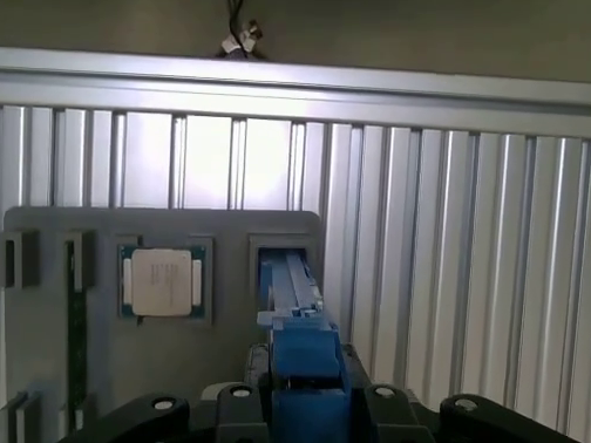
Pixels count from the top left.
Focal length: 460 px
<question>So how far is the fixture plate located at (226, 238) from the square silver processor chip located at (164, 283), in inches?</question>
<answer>1.9</answer>
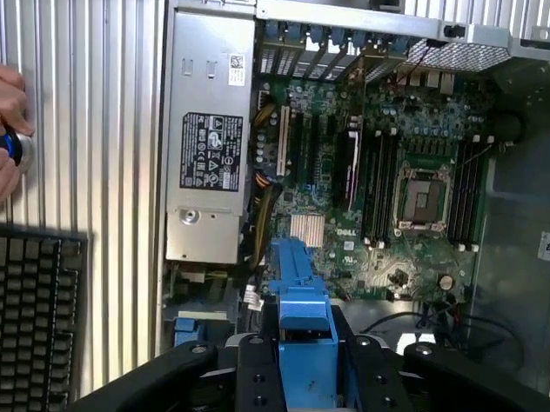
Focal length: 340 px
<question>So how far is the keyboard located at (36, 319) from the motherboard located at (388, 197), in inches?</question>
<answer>19.1</answer>
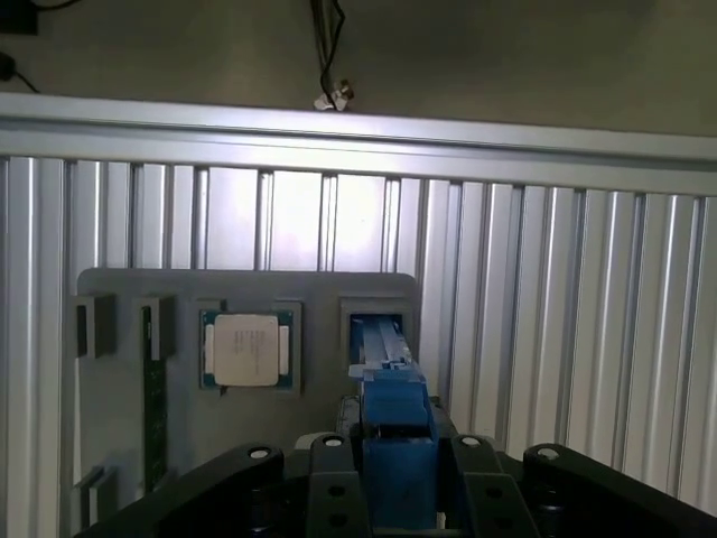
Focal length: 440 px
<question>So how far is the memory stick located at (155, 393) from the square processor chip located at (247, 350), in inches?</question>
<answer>2.4</answer>
